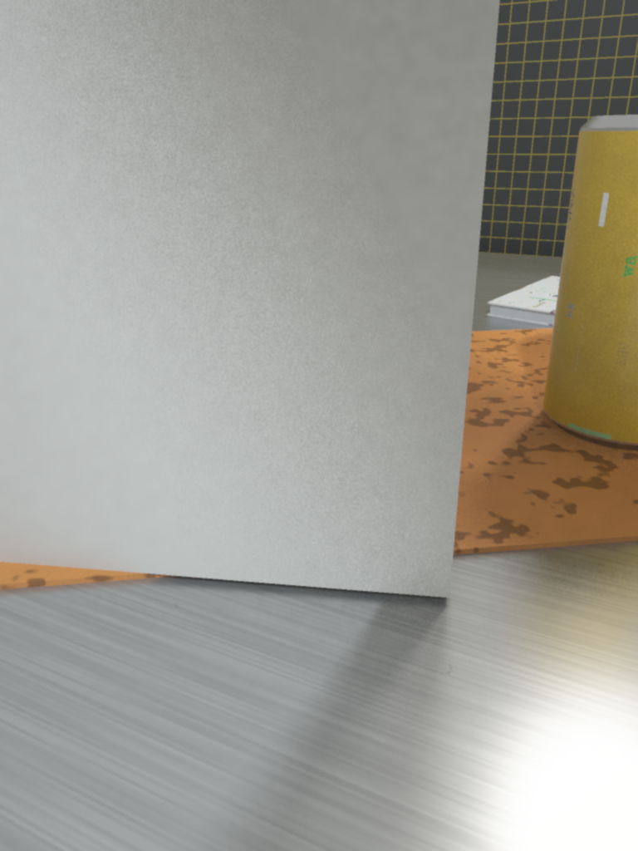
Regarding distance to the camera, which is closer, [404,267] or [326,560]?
[404,267]

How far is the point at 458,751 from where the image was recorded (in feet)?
0.464

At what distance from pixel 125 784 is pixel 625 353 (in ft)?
0.713

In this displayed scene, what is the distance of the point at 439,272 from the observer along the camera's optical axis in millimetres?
151

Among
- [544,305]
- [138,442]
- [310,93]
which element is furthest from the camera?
[544,305]

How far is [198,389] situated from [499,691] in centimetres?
10.2

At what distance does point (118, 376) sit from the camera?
0.567 feet

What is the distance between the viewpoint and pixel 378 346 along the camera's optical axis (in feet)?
0.525

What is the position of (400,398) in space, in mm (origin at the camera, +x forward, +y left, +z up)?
(164, -20, 7)

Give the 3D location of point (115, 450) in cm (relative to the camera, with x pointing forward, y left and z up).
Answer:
(18.2, 5.5, -0.7)

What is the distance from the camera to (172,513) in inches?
7.36

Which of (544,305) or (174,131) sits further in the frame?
(544,305)

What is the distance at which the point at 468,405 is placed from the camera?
315mm

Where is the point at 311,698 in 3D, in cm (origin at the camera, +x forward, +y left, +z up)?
(15.5, 0.2, -6.3)

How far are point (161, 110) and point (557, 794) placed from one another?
0.533ft

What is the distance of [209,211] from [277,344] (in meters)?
0.034

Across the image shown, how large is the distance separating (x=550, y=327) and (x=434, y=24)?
1.109ft

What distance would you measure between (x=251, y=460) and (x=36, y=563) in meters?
0.077

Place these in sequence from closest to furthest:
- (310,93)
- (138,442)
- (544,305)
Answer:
(310,93), (138,442), (544,305)

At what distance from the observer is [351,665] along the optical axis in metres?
0.165

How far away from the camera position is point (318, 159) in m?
0.145

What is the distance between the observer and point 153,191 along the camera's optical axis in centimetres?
15.3
